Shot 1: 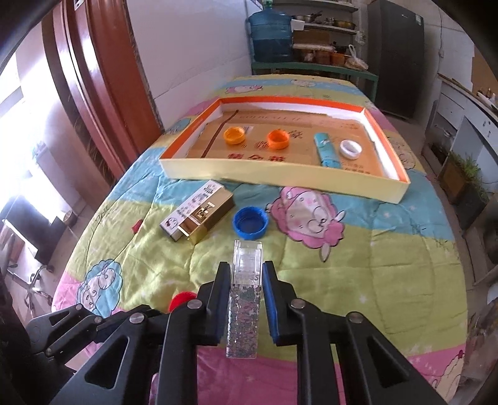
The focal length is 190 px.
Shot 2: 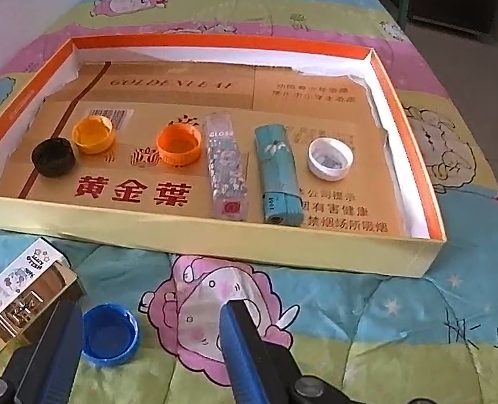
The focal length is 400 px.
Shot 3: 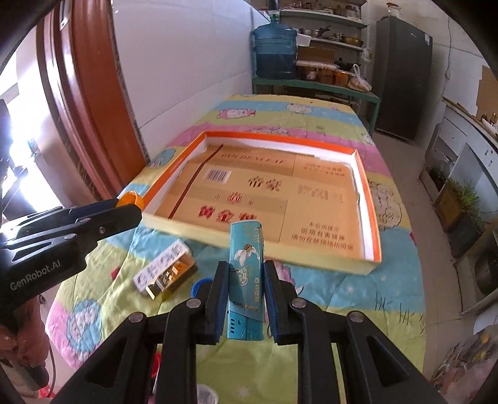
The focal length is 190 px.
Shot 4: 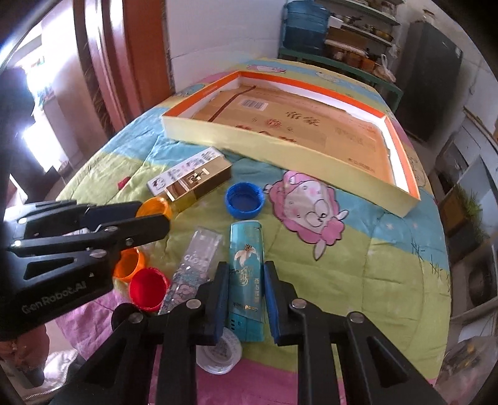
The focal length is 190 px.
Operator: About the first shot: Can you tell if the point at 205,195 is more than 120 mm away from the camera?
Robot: Yes.
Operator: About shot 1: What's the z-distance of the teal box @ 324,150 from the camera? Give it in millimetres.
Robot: About 219 mm.
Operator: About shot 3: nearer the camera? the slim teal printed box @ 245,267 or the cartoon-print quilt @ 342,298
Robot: The slim teal printed box.
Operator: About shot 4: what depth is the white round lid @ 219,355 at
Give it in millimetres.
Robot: About 82 mm.
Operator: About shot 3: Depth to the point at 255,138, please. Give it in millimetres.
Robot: About 340 mm.
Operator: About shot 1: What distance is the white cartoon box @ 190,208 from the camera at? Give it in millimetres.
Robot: About 190 mm.
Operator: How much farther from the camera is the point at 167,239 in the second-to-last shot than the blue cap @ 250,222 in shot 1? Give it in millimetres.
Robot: 49 mm.
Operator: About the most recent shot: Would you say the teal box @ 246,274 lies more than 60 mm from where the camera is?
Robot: Yes.
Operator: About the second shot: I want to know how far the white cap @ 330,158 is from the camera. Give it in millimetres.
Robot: About 274 mm.
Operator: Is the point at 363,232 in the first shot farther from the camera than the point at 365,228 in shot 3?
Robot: No.
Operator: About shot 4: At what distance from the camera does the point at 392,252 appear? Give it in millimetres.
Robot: About 139 mm.
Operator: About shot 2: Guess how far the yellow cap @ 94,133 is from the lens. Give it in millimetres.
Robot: About 274 mm.
